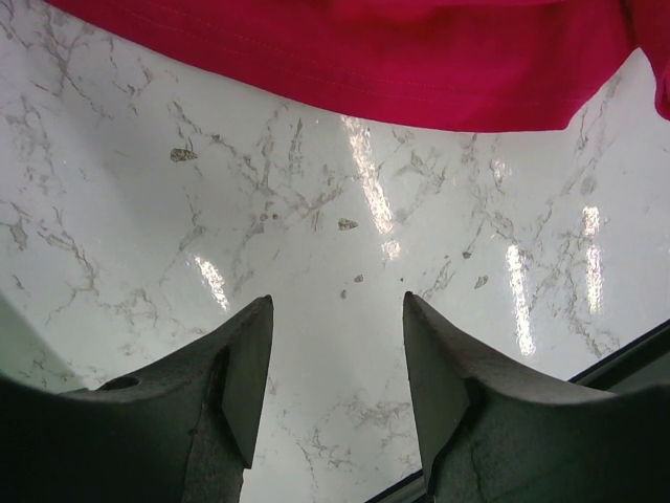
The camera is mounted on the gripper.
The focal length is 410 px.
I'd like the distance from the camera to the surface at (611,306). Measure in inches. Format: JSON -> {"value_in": 12.6}
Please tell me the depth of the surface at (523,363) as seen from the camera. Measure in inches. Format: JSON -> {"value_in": 12.1}
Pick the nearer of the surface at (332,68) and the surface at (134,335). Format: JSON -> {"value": "surface at (332,68)"}
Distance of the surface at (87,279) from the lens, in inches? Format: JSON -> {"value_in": 7.1}
